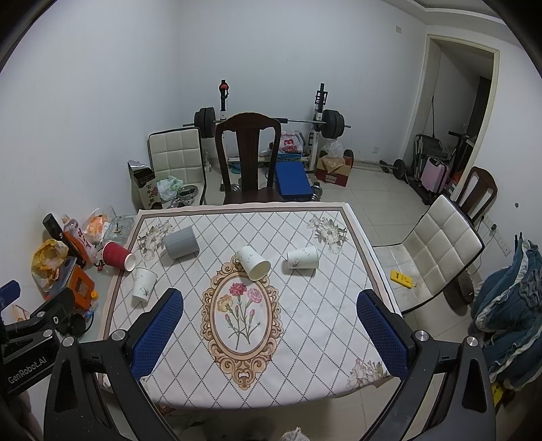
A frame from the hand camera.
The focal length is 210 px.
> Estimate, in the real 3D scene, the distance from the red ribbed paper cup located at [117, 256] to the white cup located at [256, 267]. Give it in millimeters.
453 mm
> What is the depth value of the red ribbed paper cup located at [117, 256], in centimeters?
53.8 cm
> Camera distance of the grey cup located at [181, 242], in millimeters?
590 mm
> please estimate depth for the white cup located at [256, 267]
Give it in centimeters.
55.7 cm
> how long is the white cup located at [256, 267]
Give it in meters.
0.103 m
